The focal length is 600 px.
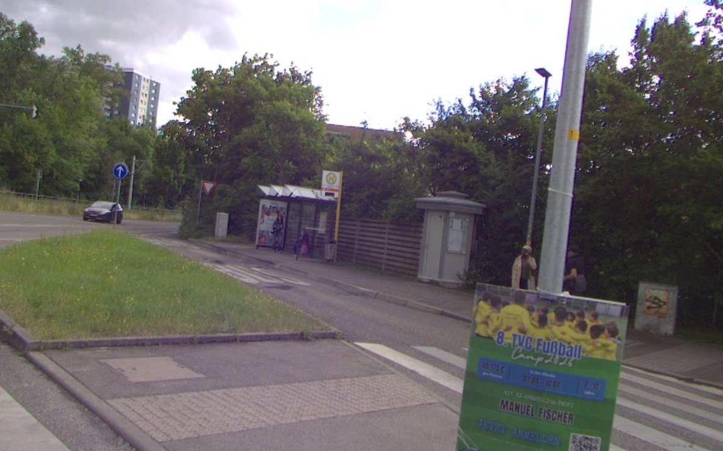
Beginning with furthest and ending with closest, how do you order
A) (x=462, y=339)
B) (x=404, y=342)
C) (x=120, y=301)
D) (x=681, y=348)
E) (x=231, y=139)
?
(x=231, y=139) → (x=681, y=348) → (x=462, y=339) → (x=404, y=342) → (x=120, y=301)

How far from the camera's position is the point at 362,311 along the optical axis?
1204cm

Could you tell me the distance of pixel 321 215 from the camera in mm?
24593

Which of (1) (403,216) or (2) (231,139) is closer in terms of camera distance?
(1) (403,216)

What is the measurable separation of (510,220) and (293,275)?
271 inches

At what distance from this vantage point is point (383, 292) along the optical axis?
49.7ft

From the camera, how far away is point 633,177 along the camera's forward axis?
15.1 m

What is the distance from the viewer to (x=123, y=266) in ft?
37.9

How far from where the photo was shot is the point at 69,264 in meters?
10.6

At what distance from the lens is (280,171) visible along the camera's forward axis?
3142cm

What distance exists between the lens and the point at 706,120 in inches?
553

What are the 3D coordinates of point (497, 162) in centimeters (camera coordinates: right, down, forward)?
(506, -229, 2318)

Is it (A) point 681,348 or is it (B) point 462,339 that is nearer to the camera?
(B) point 462,339

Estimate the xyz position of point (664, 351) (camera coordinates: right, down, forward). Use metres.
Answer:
(5.99, 2.42, 12.63)

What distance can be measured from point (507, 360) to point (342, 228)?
15.5 metres

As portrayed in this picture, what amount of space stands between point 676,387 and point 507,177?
1029 cm

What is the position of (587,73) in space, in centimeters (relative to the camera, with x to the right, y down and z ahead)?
(106, -70, 296)

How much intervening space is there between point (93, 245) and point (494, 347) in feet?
35.7

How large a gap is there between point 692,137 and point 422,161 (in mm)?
10273

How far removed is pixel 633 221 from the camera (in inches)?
631

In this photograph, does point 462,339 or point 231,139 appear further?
point 231,139

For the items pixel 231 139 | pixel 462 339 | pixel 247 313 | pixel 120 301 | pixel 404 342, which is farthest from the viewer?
pixel 231 139

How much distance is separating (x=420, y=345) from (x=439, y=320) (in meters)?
3.24
